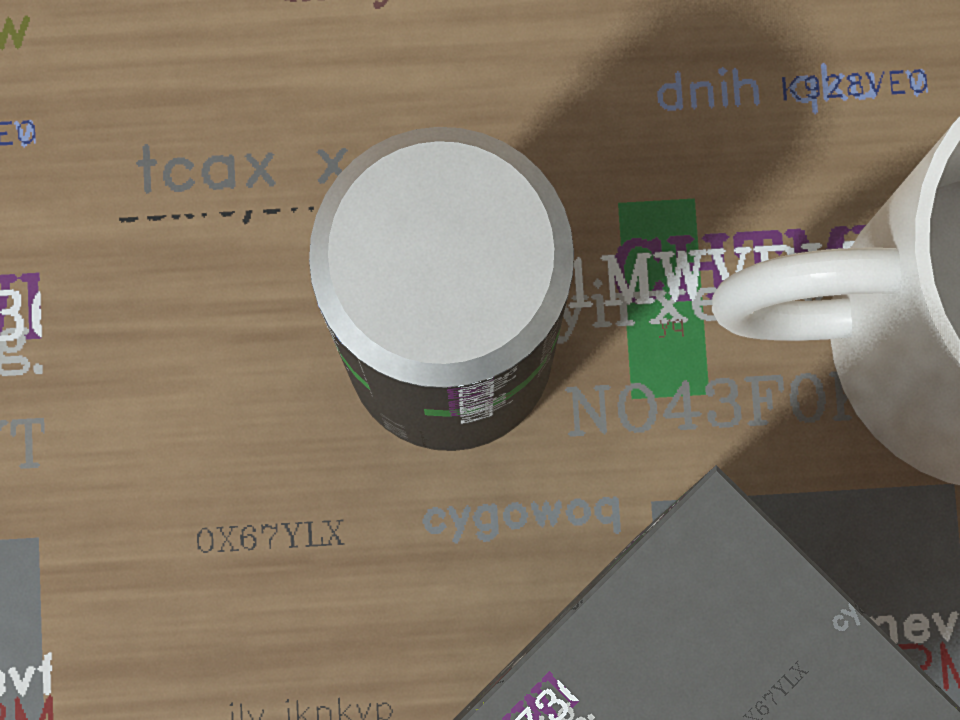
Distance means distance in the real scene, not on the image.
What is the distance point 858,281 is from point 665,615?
0.135 meters

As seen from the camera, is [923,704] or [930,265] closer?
[923,704]

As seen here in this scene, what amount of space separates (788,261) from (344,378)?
0.455ft

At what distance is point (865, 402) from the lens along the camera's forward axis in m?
0.552

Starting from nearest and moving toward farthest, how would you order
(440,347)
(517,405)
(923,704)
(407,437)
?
(923,704), (440,347), (517,405), (407,437)

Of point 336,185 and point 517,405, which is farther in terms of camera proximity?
point 517,405

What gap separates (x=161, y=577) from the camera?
1.845ft

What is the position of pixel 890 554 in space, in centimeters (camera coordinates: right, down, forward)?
(10.5, 5.0, 56.3)

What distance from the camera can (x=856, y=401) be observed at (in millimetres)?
561

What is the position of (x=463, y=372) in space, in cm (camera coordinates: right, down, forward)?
(-0.3, 0.2, 43.7)

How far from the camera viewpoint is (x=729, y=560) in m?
0.365

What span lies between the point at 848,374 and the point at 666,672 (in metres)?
0.210

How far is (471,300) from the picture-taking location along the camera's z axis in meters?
0.437

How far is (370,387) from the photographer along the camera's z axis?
0.481 m

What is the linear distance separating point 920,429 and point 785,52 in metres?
0.116

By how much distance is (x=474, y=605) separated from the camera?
561mm

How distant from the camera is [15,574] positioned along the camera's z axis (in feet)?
1.846

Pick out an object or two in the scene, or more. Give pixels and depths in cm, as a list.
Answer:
- mug [885, 329]: 50.2 cm
